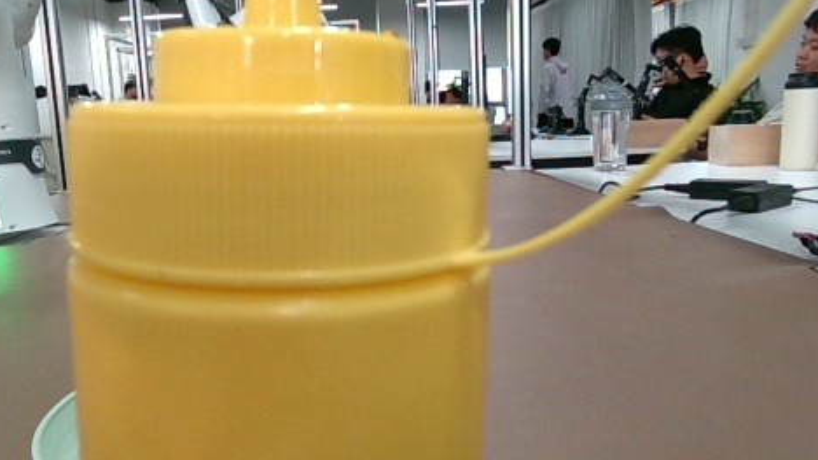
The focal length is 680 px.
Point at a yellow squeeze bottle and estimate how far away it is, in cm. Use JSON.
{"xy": [278, 320], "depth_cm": 7.7}
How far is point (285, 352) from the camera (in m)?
0.077
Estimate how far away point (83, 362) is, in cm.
8.9
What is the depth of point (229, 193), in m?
0.075
